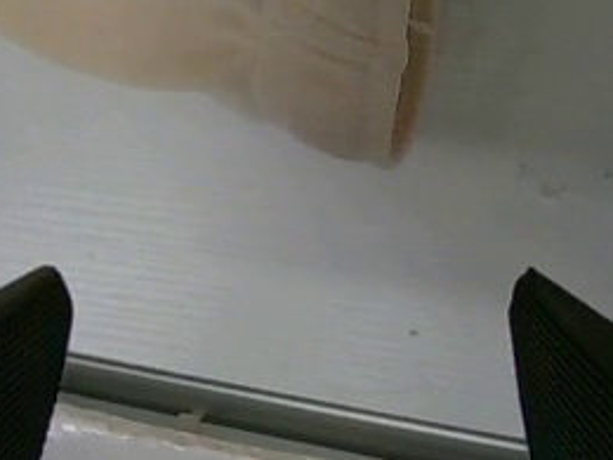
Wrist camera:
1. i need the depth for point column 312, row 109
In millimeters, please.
191 mm
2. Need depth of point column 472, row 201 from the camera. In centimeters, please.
22.1 cm
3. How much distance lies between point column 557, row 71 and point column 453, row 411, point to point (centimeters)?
12.7 cm
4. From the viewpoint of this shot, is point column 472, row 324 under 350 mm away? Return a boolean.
True
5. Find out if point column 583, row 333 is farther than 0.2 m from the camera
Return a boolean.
False
